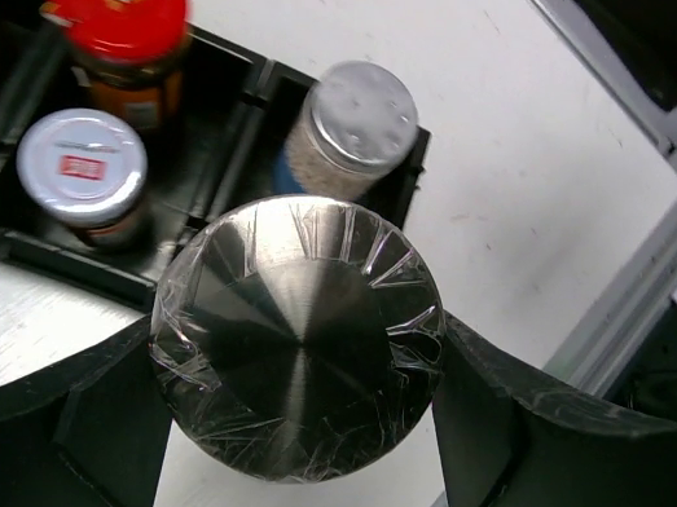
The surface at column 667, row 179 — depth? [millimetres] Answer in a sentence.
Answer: The picture puts the surface at column 667, row 179 at a depth of 521 mm.
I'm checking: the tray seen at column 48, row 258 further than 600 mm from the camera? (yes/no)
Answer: no
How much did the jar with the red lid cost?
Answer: Can't tell from the photo.
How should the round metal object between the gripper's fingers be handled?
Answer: Hold it firmly but gently, since the clear film around its edge could make it slip.
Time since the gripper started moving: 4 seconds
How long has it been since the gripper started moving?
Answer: 4 seconds
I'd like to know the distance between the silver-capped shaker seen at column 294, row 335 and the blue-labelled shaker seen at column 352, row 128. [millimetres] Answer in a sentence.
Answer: Going straight from the silver-capped shaker seen at column 294, row 335 to the blue-labelled shaker seen at column 352, row 128 covers 167 mm.
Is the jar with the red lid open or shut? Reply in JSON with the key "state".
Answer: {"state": "shut"}
